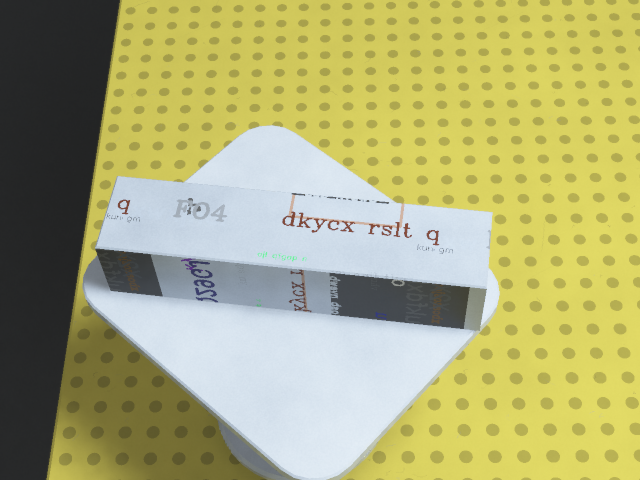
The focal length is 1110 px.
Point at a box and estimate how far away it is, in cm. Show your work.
Pixel: (297, 252)
Edge pixels: (101, 229), (487, 271)
Span in the image = sqrt((487 - 101)**2 + (271 - 229)**2) = 388 px
Real span ~ 17.5 cm
Distance from the camera = focal length * real span / span in the image = 1110 * 17.5 / 388 = 50.1 cm
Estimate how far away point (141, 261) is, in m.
0.51
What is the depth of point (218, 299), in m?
0.52
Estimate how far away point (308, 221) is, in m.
0.50
